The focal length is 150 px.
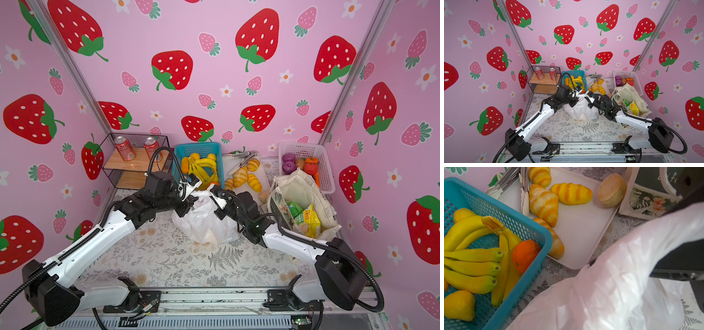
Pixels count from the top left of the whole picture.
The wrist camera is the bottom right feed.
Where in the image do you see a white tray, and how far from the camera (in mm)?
(577, 230), 414 mm

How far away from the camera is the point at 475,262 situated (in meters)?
0.362

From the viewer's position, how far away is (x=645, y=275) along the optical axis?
0.064 metres

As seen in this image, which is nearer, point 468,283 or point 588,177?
point 468,283

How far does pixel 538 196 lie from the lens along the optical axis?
41.7 cm

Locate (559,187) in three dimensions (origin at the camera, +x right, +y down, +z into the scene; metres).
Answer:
(-0.042, -0.161, 0.446)

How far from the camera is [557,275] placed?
1.199 feet

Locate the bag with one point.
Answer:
(588, 326)

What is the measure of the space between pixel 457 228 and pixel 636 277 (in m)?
0.441

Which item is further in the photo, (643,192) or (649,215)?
(649,215)

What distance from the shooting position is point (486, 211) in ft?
1.289

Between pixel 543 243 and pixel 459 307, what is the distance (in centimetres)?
20.3

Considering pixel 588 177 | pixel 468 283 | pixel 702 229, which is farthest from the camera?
pixel 588 177

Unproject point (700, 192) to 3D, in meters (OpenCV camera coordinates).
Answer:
(0.065, -0.026, 0.078)

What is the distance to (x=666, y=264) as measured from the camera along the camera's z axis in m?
0.080

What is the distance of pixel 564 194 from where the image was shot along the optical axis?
0.436 meters

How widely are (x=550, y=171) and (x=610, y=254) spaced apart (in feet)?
1.645

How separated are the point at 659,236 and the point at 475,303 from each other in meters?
0.410

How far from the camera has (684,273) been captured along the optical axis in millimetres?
82
